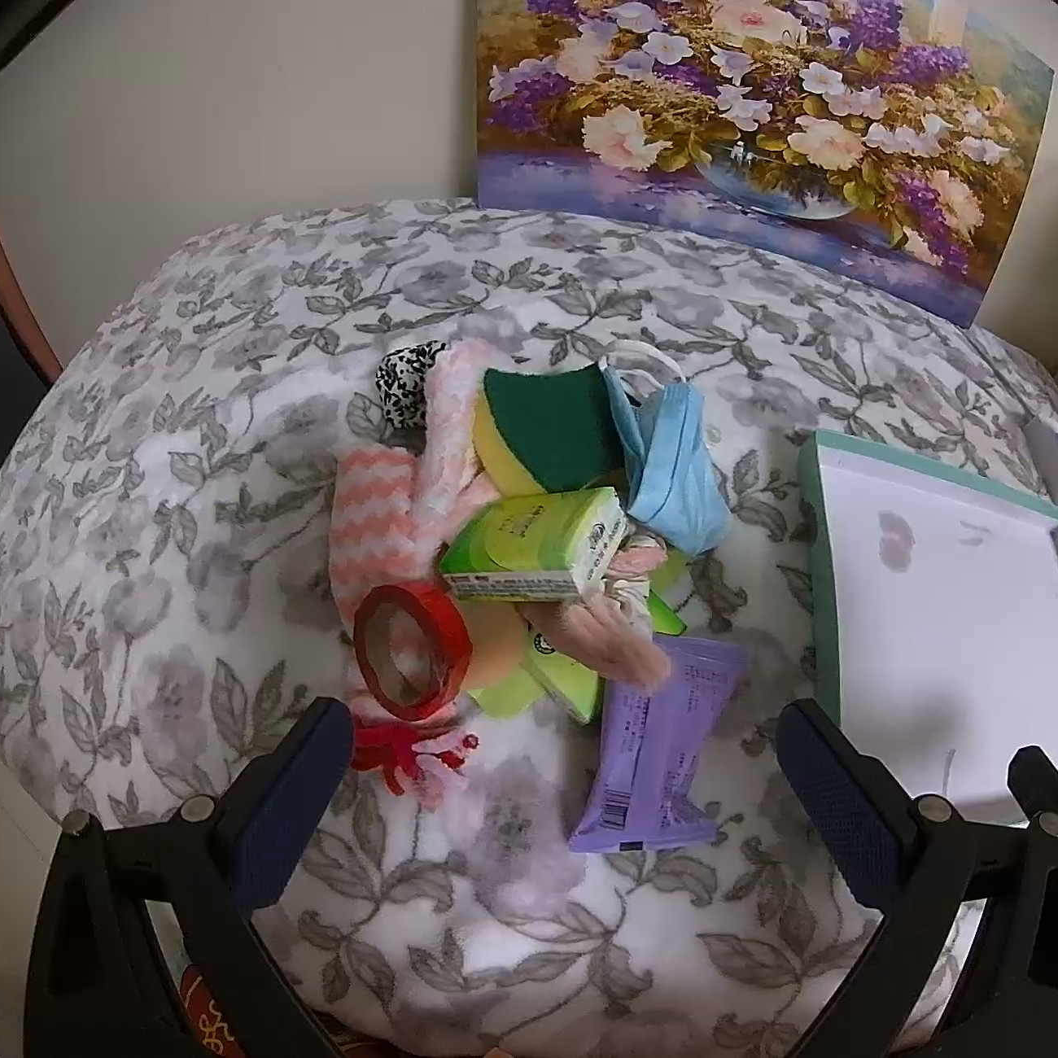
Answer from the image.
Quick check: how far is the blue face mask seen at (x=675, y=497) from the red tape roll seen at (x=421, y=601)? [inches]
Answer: That's roughly 4.4 inches.
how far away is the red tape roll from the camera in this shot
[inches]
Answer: Roughly 7.4 inches from the viewpoint.
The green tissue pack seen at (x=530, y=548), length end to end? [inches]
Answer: close to 2.9 inches
